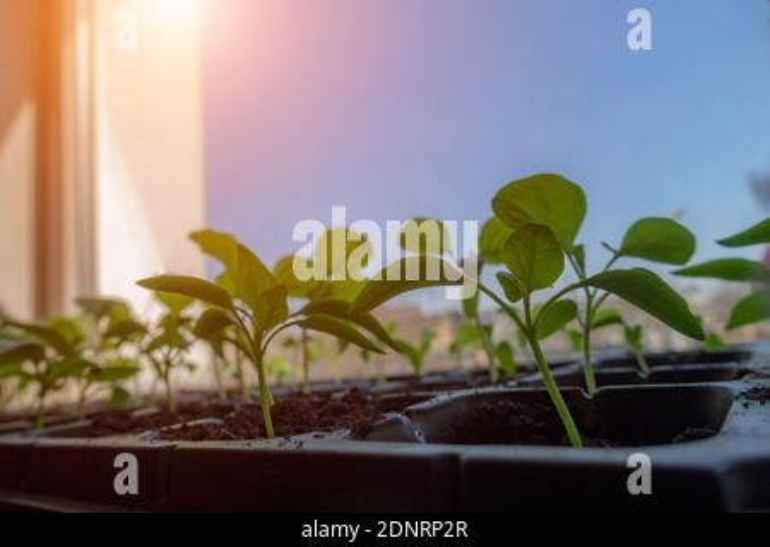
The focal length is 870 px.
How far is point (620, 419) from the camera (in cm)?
20.4
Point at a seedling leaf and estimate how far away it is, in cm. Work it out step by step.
Position in the image: (651, 298)
Opposite edges: (604, 272), (702, 327)
Span in pixels = √((702 - 604)² + (327 - 272)²) = 112 px
Real span ≈ 2.1 cm
Distance = focal length × real span / span in pixels = 870 × 2.1 / 112 = 16.3 cm
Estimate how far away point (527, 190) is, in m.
0.18
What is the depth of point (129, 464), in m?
0.19
